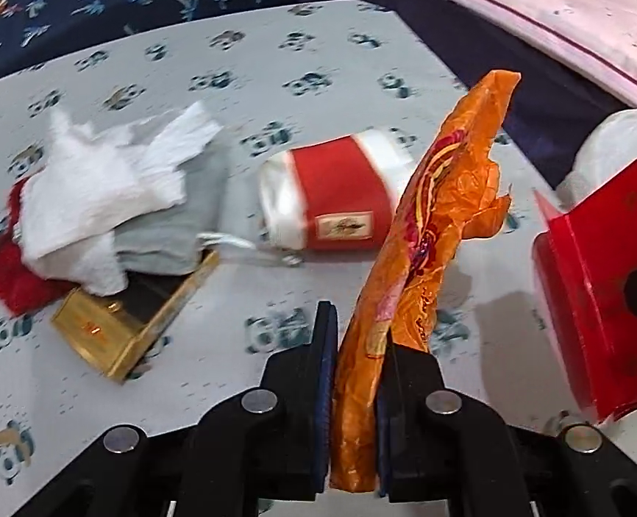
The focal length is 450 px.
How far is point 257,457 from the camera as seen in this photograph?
7.2 centimetres

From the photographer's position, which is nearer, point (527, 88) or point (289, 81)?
point (289, 81)

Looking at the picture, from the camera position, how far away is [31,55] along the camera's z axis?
47.2cm

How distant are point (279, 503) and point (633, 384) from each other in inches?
6.35

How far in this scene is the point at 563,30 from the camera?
37.5cm

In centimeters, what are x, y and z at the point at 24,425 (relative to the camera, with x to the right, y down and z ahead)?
(-16.5, 9.9, 20.3)

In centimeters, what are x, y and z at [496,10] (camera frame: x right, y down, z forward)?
(19.2, -26.5, 41.0)

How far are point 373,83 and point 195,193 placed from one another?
0.19m

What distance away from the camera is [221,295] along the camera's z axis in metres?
0.25

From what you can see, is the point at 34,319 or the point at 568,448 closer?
the point at 568,448

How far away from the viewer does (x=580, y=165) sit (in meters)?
0.28

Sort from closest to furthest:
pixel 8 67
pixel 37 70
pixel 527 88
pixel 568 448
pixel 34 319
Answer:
pixel 568 448 → pixel 34 319 → pixel 37 70 → pixel 8 67 → pixel 527 88

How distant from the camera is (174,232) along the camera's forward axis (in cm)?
23.2

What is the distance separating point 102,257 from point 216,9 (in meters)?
0.63

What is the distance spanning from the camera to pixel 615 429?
0.20 metres

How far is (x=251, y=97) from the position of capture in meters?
0.34

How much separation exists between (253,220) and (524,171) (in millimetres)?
197

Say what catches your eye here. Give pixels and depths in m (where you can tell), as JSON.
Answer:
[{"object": "gold box", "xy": [130, 322], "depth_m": 0.225}, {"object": "panda-print table", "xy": [174, 87], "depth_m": 0.352}, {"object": "orange plastic wrapper", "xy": [424, 248]}, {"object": "crumpled white tissue", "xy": [108, 190], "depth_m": 0.214}, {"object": "red-and-white packet", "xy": [336, 197], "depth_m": 0.244}, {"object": "grey cloth", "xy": [182, 219], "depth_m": 0.237}]
